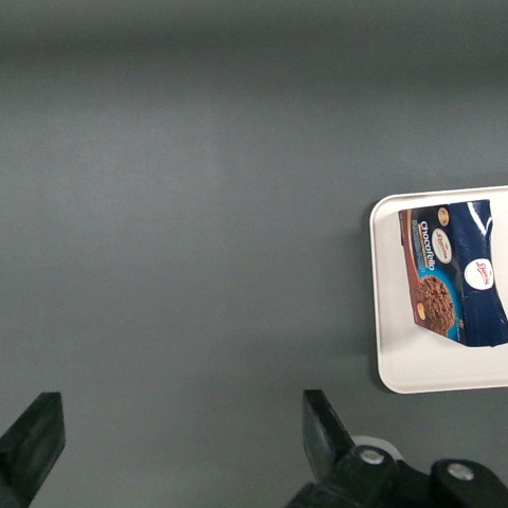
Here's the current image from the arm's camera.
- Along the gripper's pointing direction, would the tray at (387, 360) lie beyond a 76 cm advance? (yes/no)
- No
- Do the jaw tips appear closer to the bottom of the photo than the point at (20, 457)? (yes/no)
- No.
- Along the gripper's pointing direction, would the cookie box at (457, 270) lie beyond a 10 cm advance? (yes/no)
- Yes
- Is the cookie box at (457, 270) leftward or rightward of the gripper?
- The answer is right.
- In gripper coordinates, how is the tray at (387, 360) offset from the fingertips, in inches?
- In the gripper's own frame, the offset from the fingertips to the tray at (387, 360) is 9.0 in to the right, 4.8 in down and 12.3 in forward.
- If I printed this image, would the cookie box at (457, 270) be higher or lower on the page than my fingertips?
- In the image, the cookie box at (457, 270) appears higher than the fingertips.
